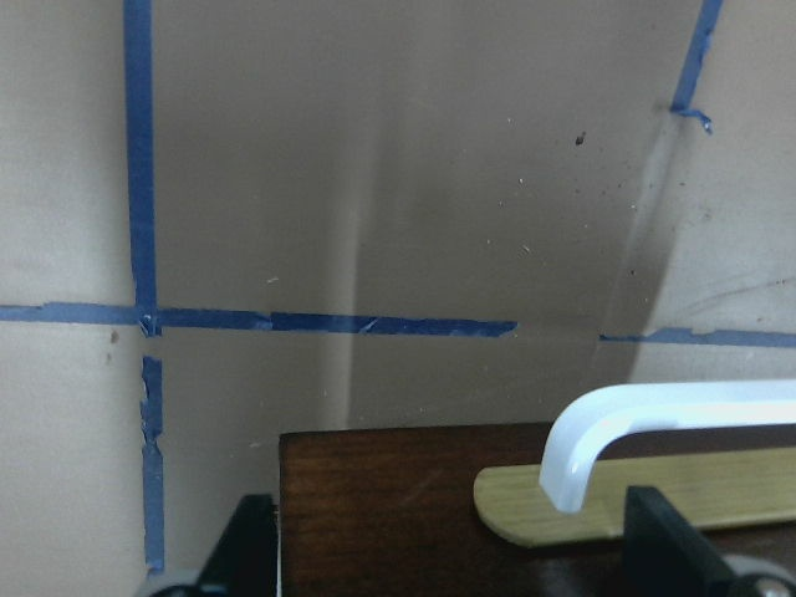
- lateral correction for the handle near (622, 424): Right.
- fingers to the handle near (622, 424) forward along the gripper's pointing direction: 1 centimetre.
